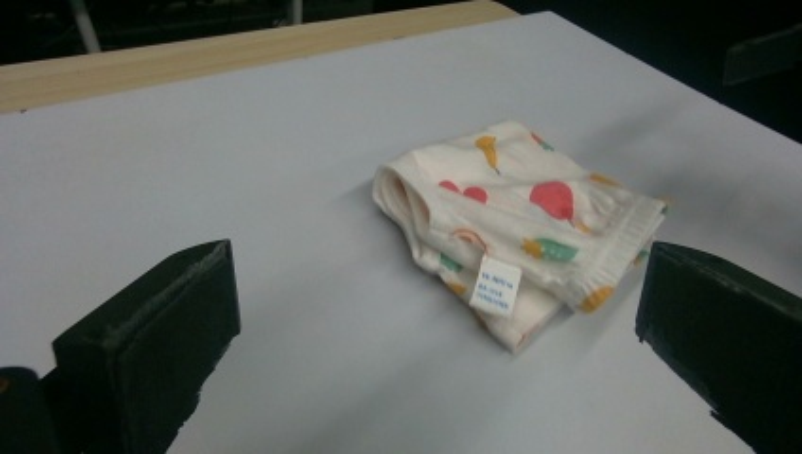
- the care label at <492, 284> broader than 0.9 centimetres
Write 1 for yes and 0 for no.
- 1
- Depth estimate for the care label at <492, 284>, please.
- Looks like 19.9 centimetres.
